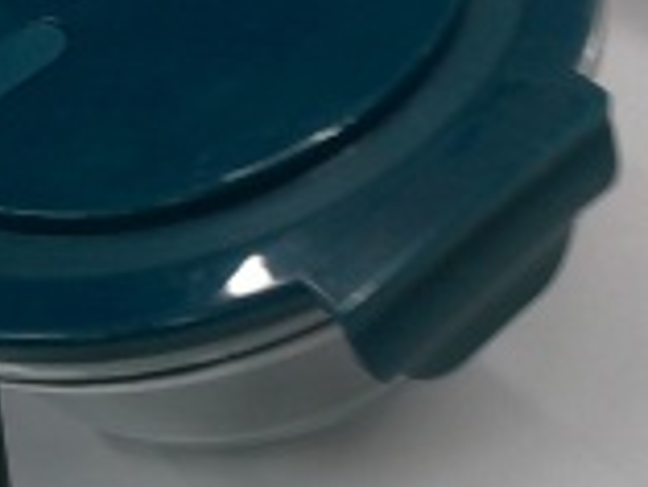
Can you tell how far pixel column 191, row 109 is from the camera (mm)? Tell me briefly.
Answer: The distance from the camera to pixel column 191, row 109 is 134 mm.
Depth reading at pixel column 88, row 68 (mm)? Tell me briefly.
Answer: From the viewpoint of this photo, pixel column 88, row 68 is 144 mm away.
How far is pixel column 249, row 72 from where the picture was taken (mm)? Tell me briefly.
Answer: Pixel column 249, row 72 is at a depth of 137 mm.
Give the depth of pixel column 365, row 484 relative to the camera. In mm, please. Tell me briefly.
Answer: Pixel column 365, row 484 appears at a camera distance of 169 mm.
